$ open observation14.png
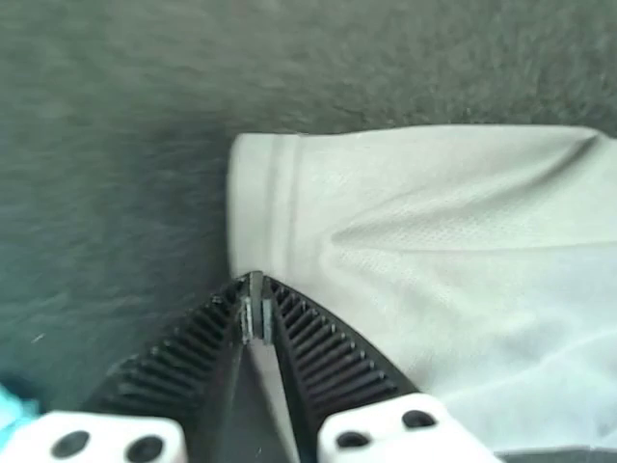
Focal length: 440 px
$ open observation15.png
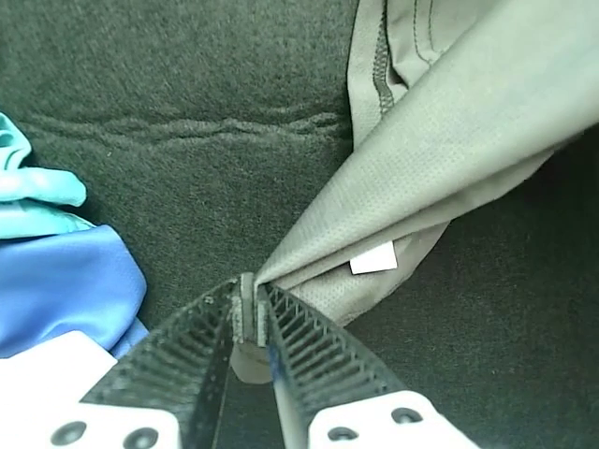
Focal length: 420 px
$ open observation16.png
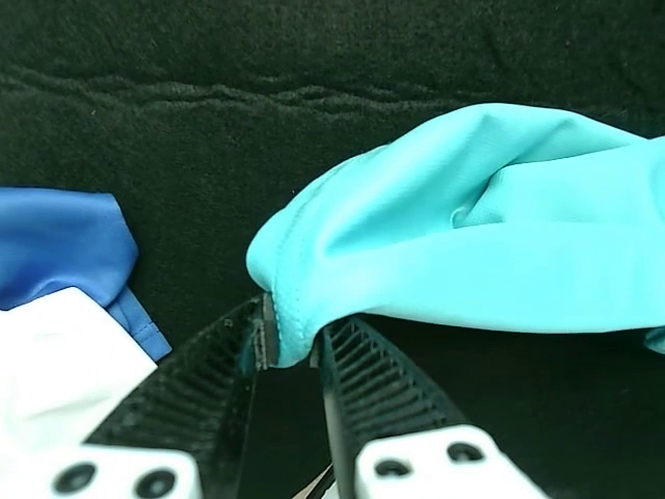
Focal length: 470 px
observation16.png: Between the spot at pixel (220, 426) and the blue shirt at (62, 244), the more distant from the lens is the blue shirt at (62, 244).
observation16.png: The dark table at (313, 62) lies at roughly 21.2 cm from the camera.
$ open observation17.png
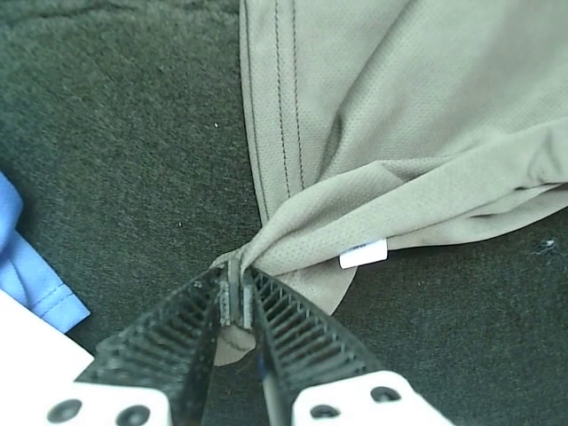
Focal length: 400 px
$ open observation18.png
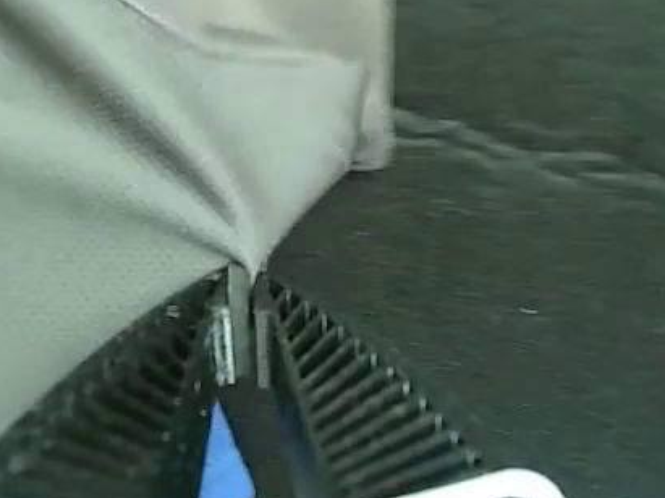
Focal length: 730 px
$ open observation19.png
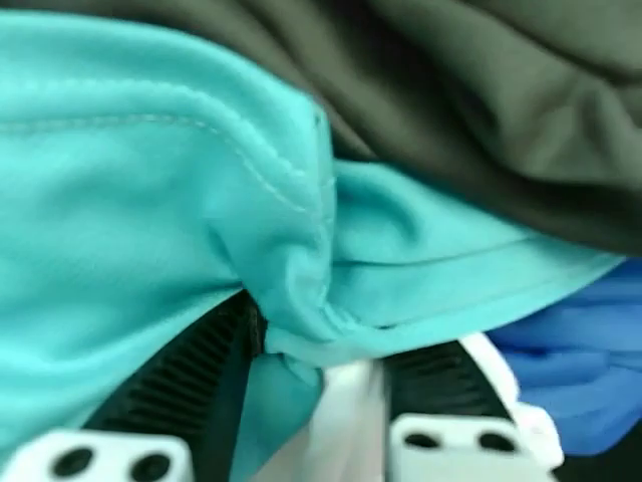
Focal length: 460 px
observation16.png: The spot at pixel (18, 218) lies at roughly 20.2 cm from the camera.
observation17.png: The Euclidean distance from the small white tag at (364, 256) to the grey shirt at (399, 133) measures 4.8 cm.
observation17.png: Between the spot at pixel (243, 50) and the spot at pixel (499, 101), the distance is 9.9 cm.
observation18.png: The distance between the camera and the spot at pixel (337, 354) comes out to 11.5 cm.
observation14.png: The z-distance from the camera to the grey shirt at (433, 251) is 14.9 cm.
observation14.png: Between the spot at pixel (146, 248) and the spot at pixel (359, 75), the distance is 8.5 cm.
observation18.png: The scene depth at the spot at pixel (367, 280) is 20.1 cm.
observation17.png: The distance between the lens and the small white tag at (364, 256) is 15.0 cm.
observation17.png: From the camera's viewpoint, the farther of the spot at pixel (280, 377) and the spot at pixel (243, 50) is the spot at pixel (243, 50).
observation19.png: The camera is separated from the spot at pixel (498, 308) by 10.5 cm.
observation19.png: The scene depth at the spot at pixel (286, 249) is 10.1 cm.
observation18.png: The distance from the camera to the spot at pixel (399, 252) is 19.8 cm.
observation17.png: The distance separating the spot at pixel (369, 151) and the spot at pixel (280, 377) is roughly 9.6 cm.
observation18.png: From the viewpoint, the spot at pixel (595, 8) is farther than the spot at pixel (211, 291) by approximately 3.4 cm.
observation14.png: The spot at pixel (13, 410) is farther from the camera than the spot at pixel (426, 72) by 3.4 cm.
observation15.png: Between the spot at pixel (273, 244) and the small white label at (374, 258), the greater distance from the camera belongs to the spot at pixel (273, 244).
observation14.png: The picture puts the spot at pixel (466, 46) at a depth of 12.8 cm.
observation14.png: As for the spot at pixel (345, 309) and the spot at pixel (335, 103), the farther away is the spot at pixel (345, 309).
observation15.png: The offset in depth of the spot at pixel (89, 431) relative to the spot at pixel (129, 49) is -11.5 cm.
